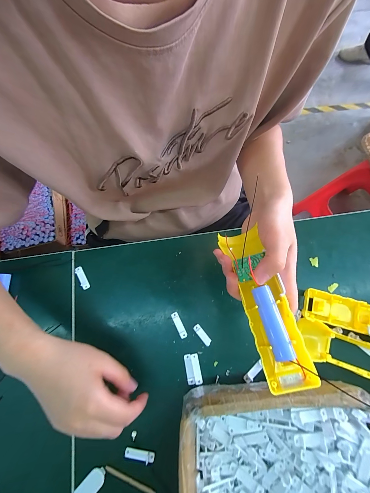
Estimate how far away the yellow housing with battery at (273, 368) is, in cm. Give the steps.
Opposite edges: (241, 234), (297, 391)
Actual size ≈ 17.2 cm
Size in the image = √((297 − 241)² + (391 − 234)²) = 167 px
Focal length ≈ 210 px
Depth = focal length × actual size / size in the image = 210 × 17.2 / 167 = 21.6 cm
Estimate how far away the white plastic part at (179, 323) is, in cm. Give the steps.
Opposite edges: (173, 312), (185, 338)
Actual size ≈ 4.1 cm
Size in the image = √((185 − 173)² + (338 − 312)²) = 29 px
Depth = focal length × actual size / size in the image = 210 × 4.1 / 29 = 29.7 cm
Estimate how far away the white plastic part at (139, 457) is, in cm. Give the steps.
Opposite edges: (124, 453), (154, 459)
Actual size ≈ 3.8 cm
Size in the image = √((154 − 124)² + (459 − 453)²) = 31 px
Depth = focal length × actual size / size in the image = 210 × 3.8 / 31 = 25.7 cm
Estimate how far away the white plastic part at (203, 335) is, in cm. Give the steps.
Opposite edges: (194, 325), (210, 345)
Actual size ≈ 3.5 cm
Size in the image = √((210 − 194)² + (345 − 325)²) = 26 px
Depth = focal length × actual size / size in the image = 210 × 3.5 / 26 = 28.3 cm
